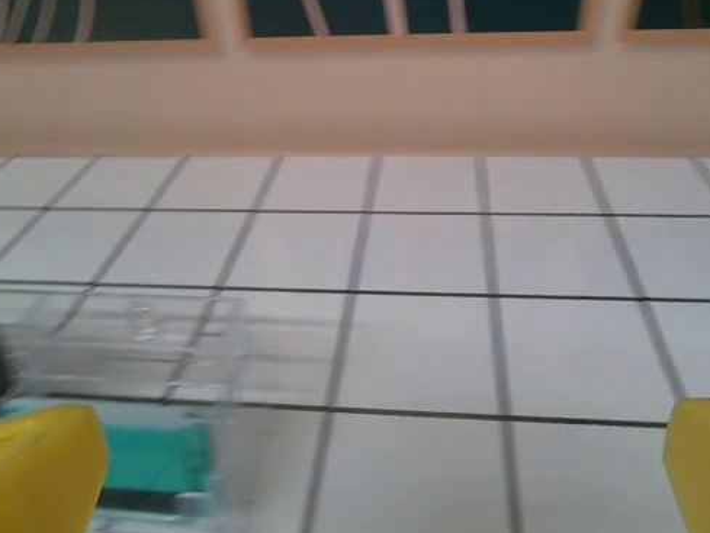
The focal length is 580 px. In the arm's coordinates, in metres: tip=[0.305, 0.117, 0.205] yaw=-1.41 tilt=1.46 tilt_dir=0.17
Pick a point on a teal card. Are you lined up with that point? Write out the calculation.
Teal card: pixel (151, 459)
Where the gripper would land, going straight down: below the picture
Error right in the picture: about -0.104 m
Error up in the picture: about 0.087 m
Picture right, in the arm's axes = (cos(yaw), sin(yaw)) = (cos(-1.41), sin(-1.41)) = (0.160, -0.987)
Picture up, in the arm's axes = (-sin(yaw), cos(yaw)) = (0.987, 0.160)
Move = error right * picture right + error up * picture up = -0.104 * (0.160, -0.987) + 0.087 * (0.987, 0.160) = (0.069, 0.117) m
Goal = tip + move = (0.305, 0.117) + (0.069, 0.117) = (0.374, 0.234) m
Distance to move = sqrt(0.069^2 + 0.117^2) = 0.136 m
Lined up (within 0.02 m)? 0.136 >= 0.02, so no
